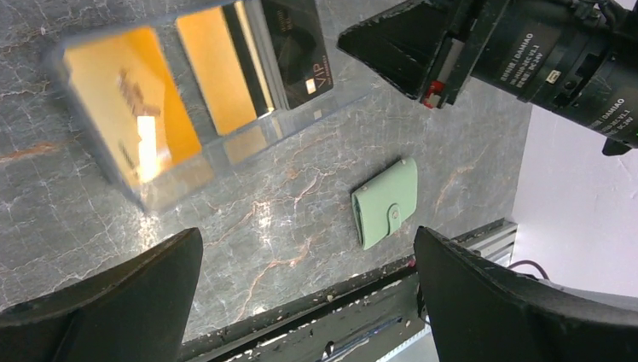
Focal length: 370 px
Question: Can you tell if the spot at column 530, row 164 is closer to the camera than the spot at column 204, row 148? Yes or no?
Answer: No

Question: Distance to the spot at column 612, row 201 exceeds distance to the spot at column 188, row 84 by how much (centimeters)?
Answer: 44.1 centimeters

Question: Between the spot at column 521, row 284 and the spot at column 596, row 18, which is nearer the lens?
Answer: The spot at column 521, row 284

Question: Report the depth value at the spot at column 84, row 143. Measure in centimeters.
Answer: 22.5 centimeters

